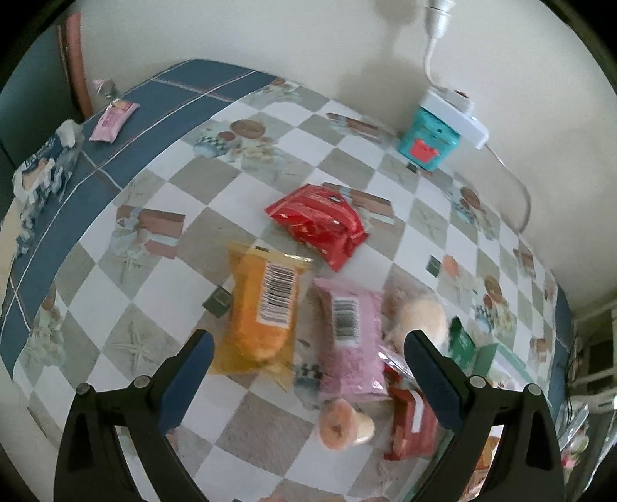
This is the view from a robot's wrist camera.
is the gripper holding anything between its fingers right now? no, nothing held
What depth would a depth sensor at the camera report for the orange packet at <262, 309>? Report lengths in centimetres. 15.9 centimetres.
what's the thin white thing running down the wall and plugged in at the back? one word cable
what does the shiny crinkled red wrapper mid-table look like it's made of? It looks like thin plastic or foil film.
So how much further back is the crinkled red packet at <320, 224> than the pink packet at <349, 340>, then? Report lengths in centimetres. 3.9 centimetres.
